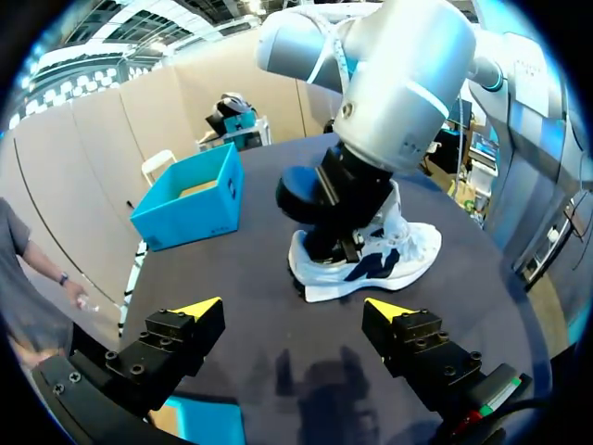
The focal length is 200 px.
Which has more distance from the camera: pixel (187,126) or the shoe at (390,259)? Pixel (187,126)
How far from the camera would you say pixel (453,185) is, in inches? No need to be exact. 68in
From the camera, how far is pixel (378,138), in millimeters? 134mm
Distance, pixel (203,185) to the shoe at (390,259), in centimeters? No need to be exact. 75cm
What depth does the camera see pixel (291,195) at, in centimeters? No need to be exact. 18cm
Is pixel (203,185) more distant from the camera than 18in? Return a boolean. True
